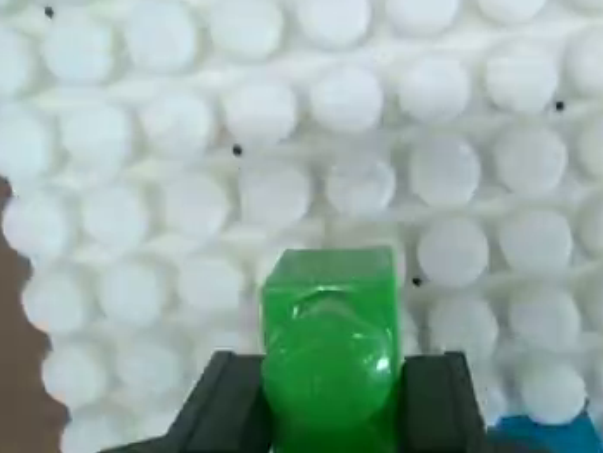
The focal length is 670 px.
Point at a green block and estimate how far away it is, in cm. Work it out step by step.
Location: (344, 360)
Opposite edges: (275, 415), (392, 410)
Apparent size = sqrt((392 - 275)^2 + (415 - 410)^2) = 117 px
Physical size: about 2.2 cm
Distance from the camera = focal length * physical size / apparent size = 670 * 2.2 / 117 = 12.6 cm
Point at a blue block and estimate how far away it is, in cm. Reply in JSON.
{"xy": [574, 443], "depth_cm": 25.5}
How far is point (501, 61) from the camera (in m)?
0.238
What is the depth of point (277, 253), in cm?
25.7
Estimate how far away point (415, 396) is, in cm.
12.5
